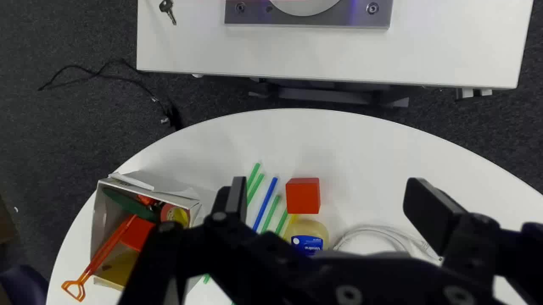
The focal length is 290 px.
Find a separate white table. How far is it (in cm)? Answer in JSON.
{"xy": [339, 54], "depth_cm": 46.9}
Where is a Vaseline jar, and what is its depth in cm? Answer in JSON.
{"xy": [307, 240], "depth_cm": 46.7}
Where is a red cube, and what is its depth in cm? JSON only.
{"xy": [303, 197], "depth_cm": 45.4}
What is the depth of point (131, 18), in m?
1.369
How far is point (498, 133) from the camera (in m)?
1.071
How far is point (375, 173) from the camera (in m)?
0.472
